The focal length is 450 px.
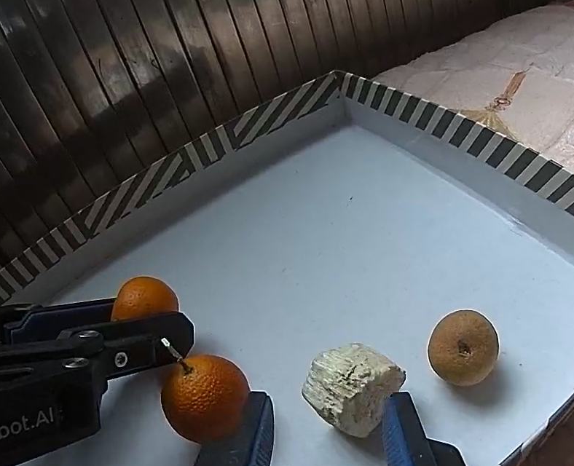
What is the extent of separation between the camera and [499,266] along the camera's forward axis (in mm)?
172

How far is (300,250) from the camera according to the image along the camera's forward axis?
213 mm

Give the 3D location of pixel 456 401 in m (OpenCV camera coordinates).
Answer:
(0.057, 0.056, 0.137)

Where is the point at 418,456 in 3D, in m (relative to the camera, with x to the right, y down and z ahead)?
(0.027, 0.046, 0.082)

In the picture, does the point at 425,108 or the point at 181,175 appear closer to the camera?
the point at 425,108

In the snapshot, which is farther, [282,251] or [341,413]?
[282,251]

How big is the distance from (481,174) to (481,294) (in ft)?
0.211

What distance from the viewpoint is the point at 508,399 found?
13.1 centimetres

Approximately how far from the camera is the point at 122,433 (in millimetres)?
165

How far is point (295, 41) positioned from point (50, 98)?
198 millimetres

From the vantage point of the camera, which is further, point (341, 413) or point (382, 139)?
point (382, 139)

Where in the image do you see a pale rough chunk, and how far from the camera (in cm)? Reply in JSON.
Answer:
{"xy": [353, 388], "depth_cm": 12.1}

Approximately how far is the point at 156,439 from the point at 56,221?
0.211 meters

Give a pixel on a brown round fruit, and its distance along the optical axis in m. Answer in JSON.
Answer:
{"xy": [464, 346], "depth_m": 0.129}

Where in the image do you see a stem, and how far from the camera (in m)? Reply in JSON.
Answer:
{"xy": [181, 362], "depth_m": 0.144}

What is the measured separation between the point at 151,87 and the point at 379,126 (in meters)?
0.167

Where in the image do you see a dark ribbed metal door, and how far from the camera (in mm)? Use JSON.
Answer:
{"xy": [173, 30], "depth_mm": 297}

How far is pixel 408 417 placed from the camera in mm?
99

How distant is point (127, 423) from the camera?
0.168 m

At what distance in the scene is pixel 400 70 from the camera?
0.338 m

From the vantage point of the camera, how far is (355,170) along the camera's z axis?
0.812 ft
